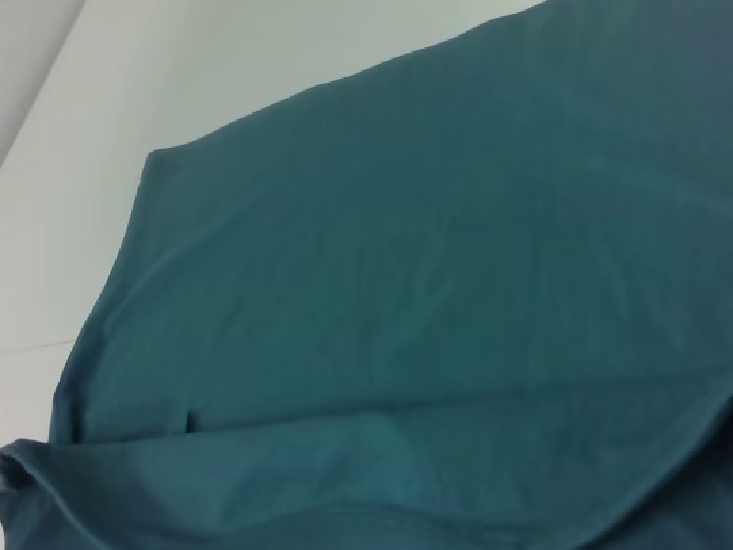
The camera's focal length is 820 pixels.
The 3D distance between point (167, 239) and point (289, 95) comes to 0.141 m.
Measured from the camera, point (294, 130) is 0.583 m away.
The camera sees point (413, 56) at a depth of 0.546 m.
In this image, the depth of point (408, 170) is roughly 0.487 m.
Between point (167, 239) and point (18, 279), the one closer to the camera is point (167, 239).
